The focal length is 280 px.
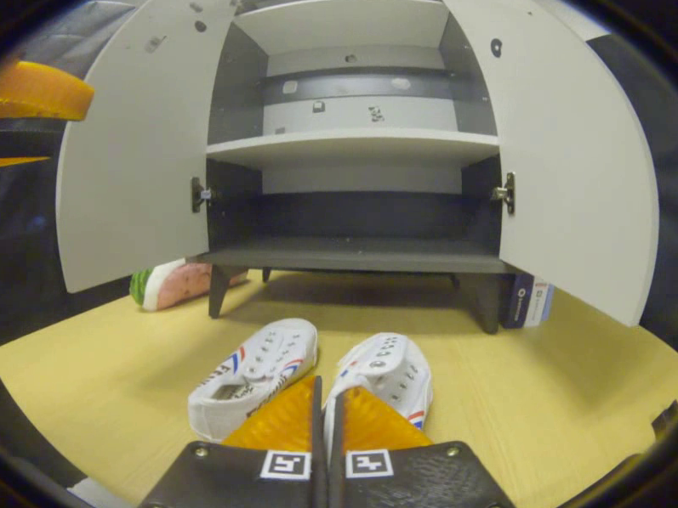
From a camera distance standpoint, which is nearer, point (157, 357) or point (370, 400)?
point (370, 400)

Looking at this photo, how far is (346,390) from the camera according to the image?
124 mm

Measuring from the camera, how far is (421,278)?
2.353 feet

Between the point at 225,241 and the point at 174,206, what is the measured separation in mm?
157

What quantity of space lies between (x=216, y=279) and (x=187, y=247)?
0.095 m

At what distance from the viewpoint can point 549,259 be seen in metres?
0.226

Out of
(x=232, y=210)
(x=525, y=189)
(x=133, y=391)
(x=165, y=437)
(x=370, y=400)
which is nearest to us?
(x=370, y=400)

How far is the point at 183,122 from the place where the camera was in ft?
1.018

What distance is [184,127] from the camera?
314mm

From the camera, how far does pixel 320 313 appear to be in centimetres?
47.7

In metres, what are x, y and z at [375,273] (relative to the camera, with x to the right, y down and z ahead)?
(0.103, 0.060, 0.755)

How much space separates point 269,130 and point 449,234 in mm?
546

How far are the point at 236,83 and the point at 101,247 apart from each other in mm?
488

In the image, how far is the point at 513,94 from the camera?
242mm

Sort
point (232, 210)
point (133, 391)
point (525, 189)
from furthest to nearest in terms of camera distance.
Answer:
1. point (232, 210)
2. point (525, 189)
3. point (133, 391)

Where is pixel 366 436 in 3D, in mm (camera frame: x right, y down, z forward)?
(11, 77, 80)

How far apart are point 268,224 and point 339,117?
359mm

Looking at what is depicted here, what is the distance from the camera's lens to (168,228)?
0.312 m

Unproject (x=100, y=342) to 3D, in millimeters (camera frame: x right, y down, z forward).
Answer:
(-381, 157, 288)

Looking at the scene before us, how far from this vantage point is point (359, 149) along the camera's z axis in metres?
0.420

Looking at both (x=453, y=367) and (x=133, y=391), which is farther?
(x=453, y=367)

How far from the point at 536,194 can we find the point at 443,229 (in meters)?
0.356

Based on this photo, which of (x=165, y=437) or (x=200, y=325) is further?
(x=200, y=325)
